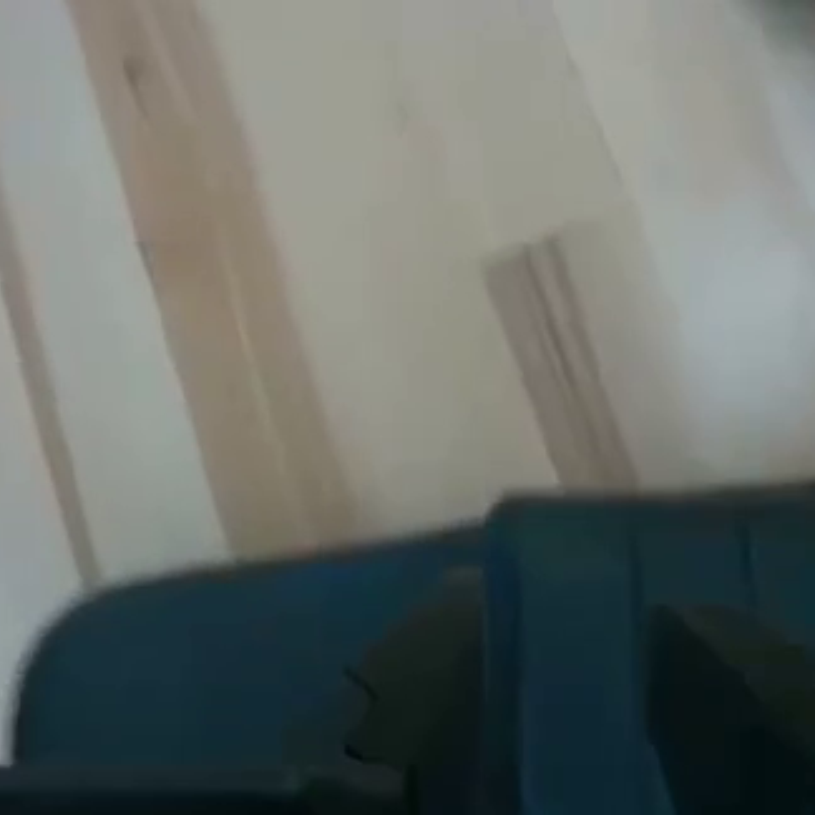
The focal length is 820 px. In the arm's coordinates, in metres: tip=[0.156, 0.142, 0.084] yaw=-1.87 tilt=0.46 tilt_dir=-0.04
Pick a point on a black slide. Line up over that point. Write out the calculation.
Black slide: pixel (557, 604)
Spot straight below the gripper: (572, 577)
Gap right in the picture: about -0.003 m
Gap up in the picture: about -0.005 m
Picture right, in the arm's axes = (cos(yaw), sin(yaw)) = (cos(-1.87), sin(-1.87)) = (-0.295, -0.956)
Picture up, in the arm's axes = (-sin(yaw), cos(yaw)) = (0.956, -0.295)
Move = gap right * picture right + gap up * picture up = -0.003 * (-0.295, -0.956) + (-0.005) * (0.956, -0.295) = (-0.004, 0.004) m
Target = tip + move = (0.156, 0.142) + (-0.004, 0.004) = (0.152, 0.146) m
Length of the move = sqrt((-0.004)^2 + 0.004^2) = 0.006 m
Already lined up (within 0.02 m)? 0.006 < 0.02, so yes
